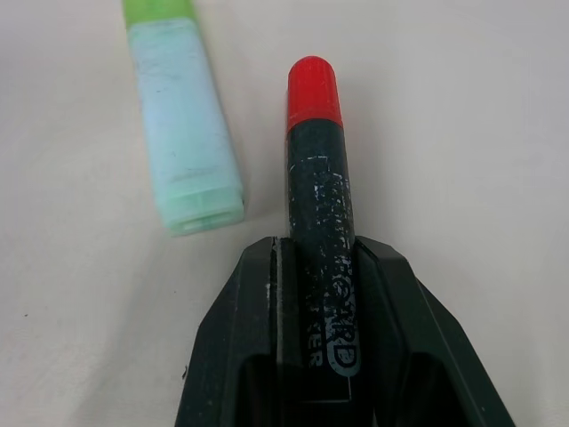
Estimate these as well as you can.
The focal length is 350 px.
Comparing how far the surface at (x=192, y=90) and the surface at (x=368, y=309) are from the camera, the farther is the surface at (x=192, y=90).
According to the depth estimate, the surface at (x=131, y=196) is four inches from the camera.
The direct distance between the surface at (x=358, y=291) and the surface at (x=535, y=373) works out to two inches.
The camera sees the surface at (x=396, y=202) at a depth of four inches.
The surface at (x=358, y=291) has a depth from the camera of three inches.
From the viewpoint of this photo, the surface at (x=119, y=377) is three inches away.
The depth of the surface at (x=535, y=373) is four inches.
